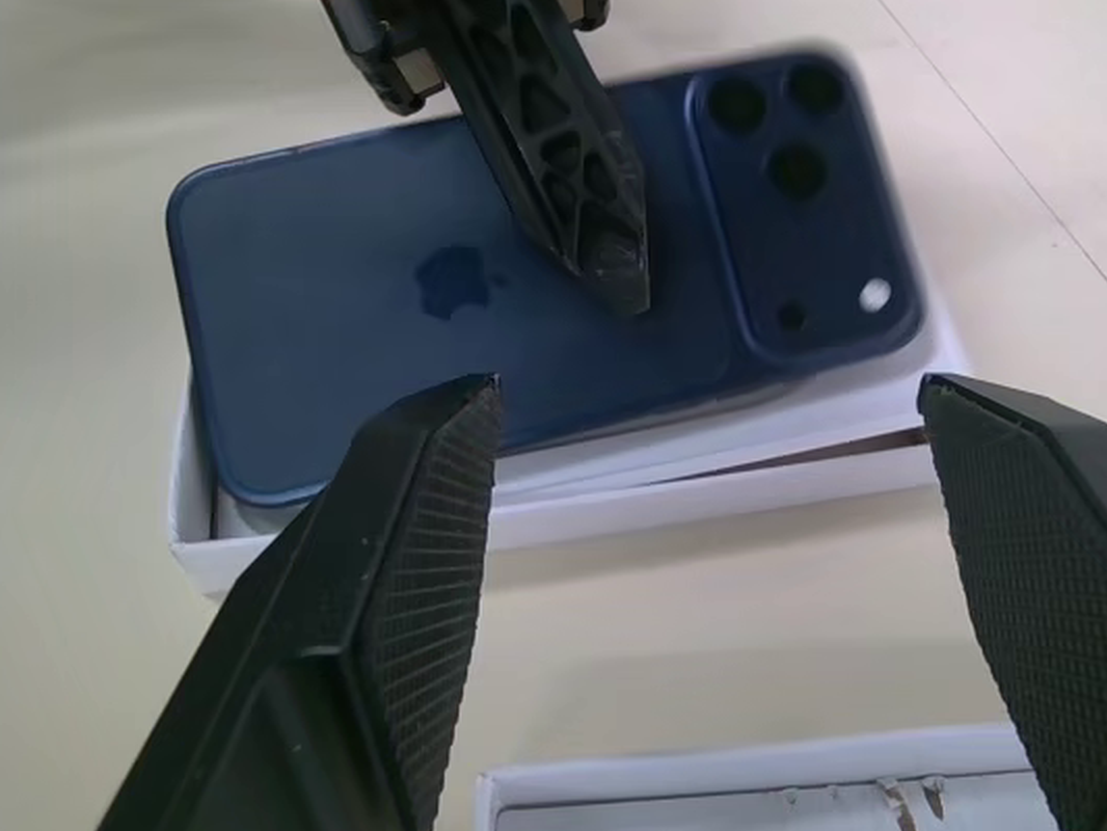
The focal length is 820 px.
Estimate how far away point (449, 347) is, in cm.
16.9
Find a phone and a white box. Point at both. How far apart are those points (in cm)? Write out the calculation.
Phone: pixel (302, 325), depth: about 16.8 cm
White box: pixel (937, 784), depth: about 15.4 cm
Difference across the image: about 15.4 cm
Depth difference = 16.8 - 15.4 = 1.4 cm
Distance = sqrt(difference across the image^2 + depth difference^2) = sqrt(15.4^2 + 1.4^2) = 15.5 cm
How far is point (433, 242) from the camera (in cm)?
17.2
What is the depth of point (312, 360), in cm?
16.7
